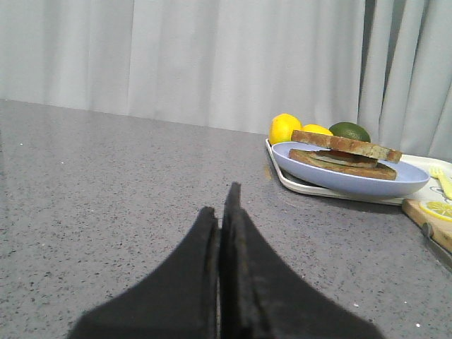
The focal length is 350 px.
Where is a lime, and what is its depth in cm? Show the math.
Location: (347, 130)
Endpoints: (331, 126), (368, 134)
Size in the image = √((368 − 331)² + (134 − 126)²) = 38 px
True size ≈ 6.9 cm
Depth = focal length × true size ÷ size in the image = 350 × 6.9 ÷ 38 = 63.6 cm
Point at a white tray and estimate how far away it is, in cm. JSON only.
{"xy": [431, 192], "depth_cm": 54.8}
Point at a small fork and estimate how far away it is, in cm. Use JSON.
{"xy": [436, 173], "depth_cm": 63.2}
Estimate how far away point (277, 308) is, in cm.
6.3
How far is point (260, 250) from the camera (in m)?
0.089
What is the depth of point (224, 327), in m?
0.088
